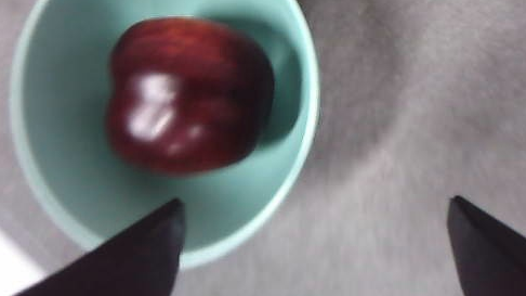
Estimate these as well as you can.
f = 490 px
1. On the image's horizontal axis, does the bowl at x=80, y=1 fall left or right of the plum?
left
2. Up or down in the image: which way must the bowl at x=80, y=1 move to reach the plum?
down
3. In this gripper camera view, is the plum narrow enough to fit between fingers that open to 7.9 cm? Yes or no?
yes
